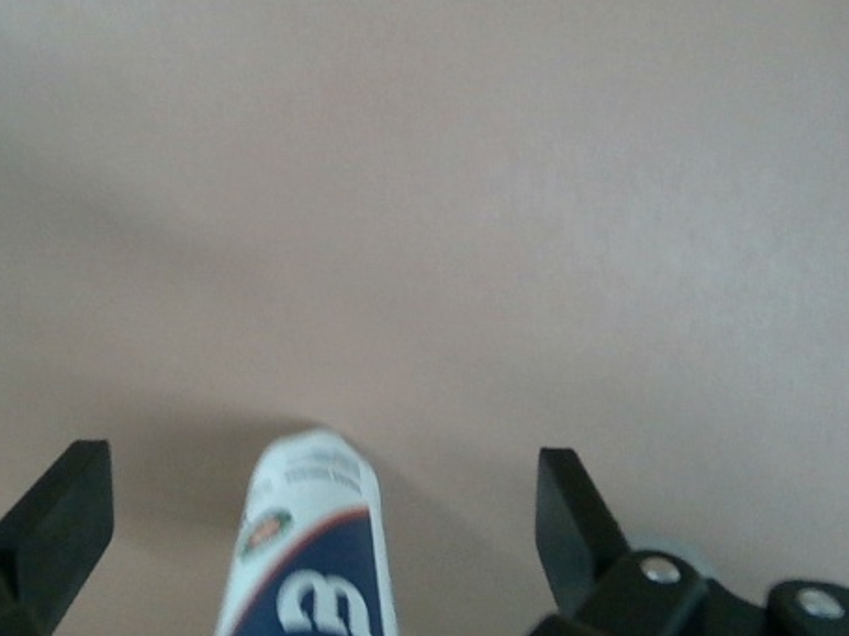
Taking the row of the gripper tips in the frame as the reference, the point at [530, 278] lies above it.
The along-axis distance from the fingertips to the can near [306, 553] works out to 12 cm.
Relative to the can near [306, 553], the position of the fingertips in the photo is higher.
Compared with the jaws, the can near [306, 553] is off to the left.
